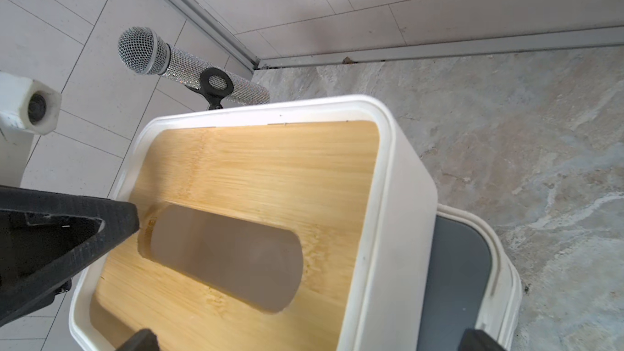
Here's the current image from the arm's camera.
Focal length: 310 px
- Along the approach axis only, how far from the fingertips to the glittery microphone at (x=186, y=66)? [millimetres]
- approximately 346 mm
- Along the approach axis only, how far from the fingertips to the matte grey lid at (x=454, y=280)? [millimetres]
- approximately 36 mm
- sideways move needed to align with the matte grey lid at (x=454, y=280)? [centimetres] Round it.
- right by 6 cm
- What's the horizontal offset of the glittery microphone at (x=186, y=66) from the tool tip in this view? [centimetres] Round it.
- left by 16 cm
